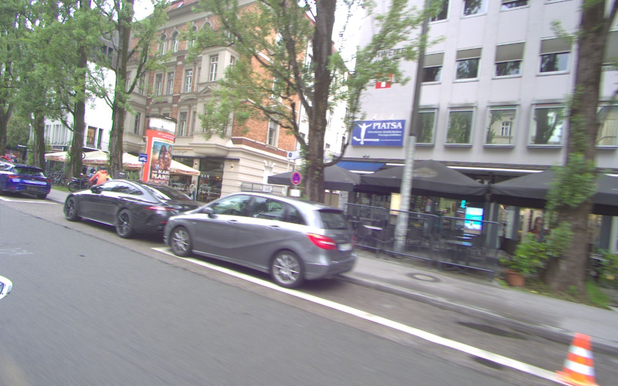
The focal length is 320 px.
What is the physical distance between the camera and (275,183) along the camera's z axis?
1308 centimetres

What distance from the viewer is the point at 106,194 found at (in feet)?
28.0

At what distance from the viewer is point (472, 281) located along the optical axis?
24.9 ft

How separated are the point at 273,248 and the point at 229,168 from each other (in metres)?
19.2

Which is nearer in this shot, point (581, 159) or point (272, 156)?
point (581, 159)

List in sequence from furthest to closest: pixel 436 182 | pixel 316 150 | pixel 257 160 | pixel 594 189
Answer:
pixel 257 160
pixel 316 150
pixel 436 182
pixel 594 189

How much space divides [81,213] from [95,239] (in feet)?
8.59

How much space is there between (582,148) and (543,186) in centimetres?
146

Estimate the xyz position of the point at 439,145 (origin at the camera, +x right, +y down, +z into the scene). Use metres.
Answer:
(6.48, -2.69, 15.93)

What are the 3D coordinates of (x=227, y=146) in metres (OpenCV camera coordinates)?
(-6.11, -3.93, 23.50)

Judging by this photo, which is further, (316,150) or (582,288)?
(316,150)

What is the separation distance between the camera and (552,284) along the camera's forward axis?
25.2 ft

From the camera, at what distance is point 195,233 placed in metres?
6.45

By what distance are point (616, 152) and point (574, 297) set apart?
8880mm

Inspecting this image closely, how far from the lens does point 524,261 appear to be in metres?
7.48

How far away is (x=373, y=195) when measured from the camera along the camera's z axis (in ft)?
58.6

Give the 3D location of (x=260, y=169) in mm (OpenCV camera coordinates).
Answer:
(-3943, -2420, 24992)

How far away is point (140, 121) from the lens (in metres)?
29.9

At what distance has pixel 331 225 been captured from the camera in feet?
17.4

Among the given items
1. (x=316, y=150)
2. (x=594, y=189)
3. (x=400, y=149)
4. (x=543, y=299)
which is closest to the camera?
(x=543, y=299)

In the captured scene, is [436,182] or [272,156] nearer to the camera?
[436,182]

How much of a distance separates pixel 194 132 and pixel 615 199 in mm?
23499

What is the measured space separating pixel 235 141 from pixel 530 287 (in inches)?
799
